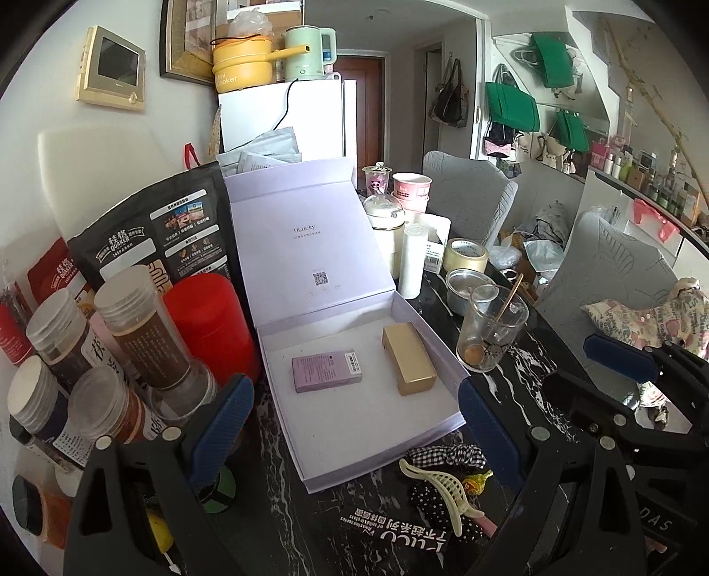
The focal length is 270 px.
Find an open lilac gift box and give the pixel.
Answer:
(355, 461)

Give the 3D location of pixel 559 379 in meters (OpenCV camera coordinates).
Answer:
(0.099, 0.038, 0.099)

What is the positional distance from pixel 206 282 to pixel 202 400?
13.9cm

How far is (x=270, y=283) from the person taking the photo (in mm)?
384

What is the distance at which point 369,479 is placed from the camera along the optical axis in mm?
257

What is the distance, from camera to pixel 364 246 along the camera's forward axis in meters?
0.435

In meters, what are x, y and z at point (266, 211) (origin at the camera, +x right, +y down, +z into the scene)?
(-0.143, -0.147, 0.419)

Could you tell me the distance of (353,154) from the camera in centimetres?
96.8

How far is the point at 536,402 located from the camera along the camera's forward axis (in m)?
0.314

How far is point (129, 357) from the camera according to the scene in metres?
0.170

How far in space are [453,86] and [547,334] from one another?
7.240 feet

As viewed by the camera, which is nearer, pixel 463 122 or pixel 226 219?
pixel 226 219

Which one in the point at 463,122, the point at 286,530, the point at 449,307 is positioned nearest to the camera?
the point at 286,530

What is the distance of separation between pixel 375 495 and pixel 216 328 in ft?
0.827

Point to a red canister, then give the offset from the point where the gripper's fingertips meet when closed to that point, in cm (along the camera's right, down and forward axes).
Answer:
(208, 328), offset (-15.2, -0.5, 12.7)

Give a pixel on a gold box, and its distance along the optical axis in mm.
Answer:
(409, 364), 336 mm

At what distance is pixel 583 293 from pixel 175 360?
2.511 feet

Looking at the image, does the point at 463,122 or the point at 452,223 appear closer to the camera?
the point at 452,223

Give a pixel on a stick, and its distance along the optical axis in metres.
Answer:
[510, 297], 0.338 metres

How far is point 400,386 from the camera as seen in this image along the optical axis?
337 millimetres

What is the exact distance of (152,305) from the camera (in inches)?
6.82

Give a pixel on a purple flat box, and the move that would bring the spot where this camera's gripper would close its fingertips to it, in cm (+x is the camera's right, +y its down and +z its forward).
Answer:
[326, 371], offset (-3.5, 6.1, 22.3)
